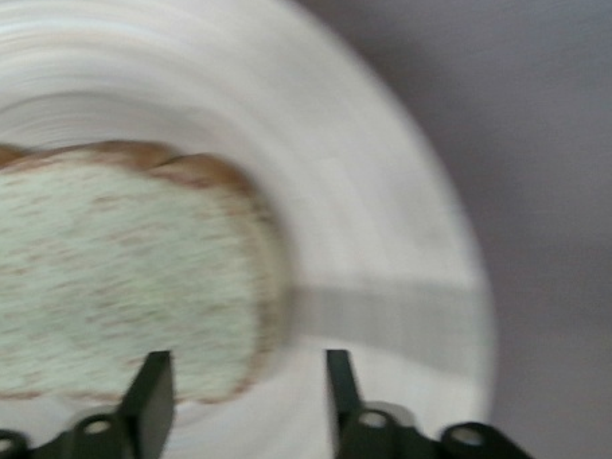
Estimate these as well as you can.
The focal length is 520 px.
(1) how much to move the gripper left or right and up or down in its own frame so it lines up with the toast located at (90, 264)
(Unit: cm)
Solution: The alignment correction needed for the toast located at (90, 264) in the gripper's frame is 6.2 cm left and 2.6 cm up.
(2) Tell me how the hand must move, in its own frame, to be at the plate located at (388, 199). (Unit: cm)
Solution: It's 4.7 cm right, 5.3 cm up and 1.9 cm forward.
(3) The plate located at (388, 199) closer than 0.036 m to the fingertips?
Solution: nope
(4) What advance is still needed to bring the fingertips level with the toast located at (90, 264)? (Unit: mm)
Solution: Estimated 38 mm.
